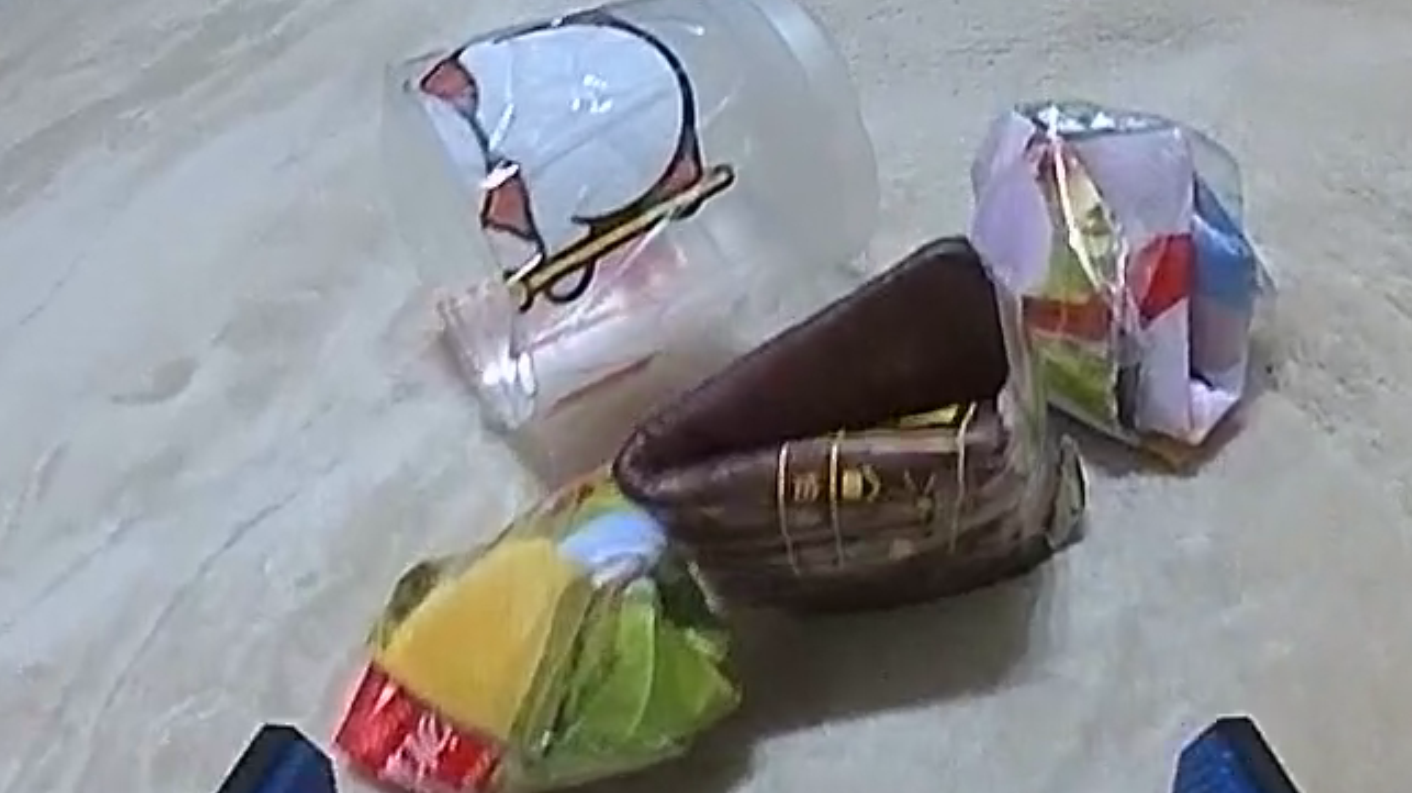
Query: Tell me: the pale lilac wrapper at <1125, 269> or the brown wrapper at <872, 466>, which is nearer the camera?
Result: brown wrapper
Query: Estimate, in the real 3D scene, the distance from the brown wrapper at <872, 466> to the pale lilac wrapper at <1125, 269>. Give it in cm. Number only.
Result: 6.1
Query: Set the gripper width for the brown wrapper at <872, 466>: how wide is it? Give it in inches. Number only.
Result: 2.0
